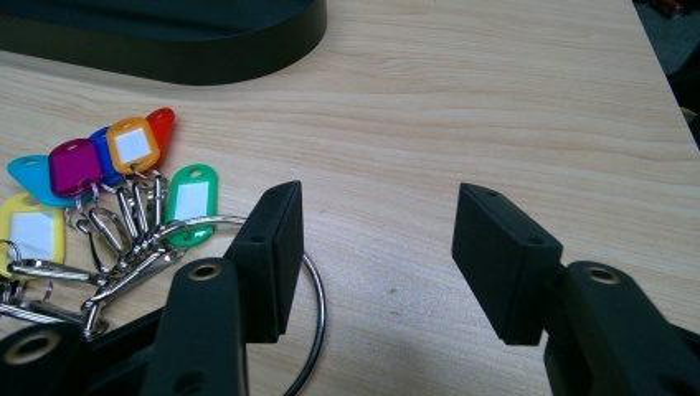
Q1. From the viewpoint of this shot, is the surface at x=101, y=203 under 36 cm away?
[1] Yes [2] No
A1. [1] Yes

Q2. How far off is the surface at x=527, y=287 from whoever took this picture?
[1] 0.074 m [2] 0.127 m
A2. [1] 0.074 m

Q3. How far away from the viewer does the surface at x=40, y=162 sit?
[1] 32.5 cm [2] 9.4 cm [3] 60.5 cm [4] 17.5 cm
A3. [4] 17.5 cm

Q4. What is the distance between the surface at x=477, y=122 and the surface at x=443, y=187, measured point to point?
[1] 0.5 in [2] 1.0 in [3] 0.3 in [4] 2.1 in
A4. [4] 2.1 in

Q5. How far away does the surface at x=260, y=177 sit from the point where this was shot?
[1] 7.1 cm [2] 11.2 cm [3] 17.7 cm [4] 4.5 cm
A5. [3] 17.7 cm

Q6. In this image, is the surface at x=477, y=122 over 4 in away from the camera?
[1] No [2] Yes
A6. [2] Yes

